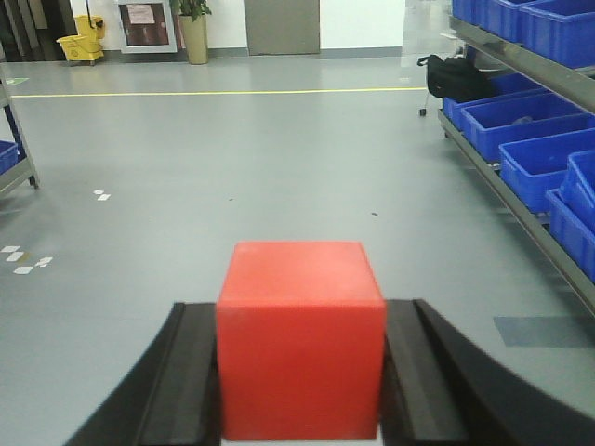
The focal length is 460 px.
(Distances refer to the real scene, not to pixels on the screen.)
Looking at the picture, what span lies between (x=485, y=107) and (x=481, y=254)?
0.800m

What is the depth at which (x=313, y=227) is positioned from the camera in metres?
2.010

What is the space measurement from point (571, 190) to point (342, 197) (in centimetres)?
103.4

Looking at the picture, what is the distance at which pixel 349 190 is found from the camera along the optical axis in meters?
2.300

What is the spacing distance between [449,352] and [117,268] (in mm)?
1885

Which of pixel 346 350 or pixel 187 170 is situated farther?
pixel 187 170

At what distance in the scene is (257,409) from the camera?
0.100 metres

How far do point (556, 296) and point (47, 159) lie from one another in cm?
274.8

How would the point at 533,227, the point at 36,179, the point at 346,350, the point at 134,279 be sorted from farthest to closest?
the point at 36,179 → the point at 134,279 → the point at 533,227 → the point at 346,350

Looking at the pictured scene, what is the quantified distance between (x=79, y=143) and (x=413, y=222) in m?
2.226

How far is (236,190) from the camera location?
2348 millimetres

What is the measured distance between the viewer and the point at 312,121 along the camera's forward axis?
3.220m

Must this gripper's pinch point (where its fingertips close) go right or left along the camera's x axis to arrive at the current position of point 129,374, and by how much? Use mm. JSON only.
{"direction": "left", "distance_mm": 32}

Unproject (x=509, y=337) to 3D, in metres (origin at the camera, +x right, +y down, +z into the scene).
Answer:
(0.647, 0.397, 1.425)

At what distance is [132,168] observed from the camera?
264.9 cm

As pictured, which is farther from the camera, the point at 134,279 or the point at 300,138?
the point at 300,138

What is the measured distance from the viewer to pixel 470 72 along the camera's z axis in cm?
232.2

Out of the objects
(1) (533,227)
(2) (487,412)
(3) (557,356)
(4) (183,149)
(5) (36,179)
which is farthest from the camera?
(4) (183,149)

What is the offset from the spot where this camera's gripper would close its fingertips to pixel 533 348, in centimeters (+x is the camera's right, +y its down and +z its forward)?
(70.1, 38.9, 126.5)

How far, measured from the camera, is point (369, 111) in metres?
3.342

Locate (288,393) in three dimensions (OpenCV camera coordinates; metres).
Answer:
(-0.002, 0.039, 0.098)

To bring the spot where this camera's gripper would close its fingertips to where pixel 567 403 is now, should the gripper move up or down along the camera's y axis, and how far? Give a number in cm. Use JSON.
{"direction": "down", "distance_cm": 48.6}

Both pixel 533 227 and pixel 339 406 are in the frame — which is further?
pixel 533 227

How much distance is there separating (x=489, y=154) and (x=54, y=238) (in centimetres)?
191.5

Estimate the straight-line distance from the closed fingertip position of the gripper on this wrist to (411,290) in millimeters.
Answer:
1582

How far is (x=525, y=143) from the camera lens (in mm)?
1801

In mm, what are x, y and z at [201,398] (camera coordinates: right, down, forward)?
(-19, 38, 93)
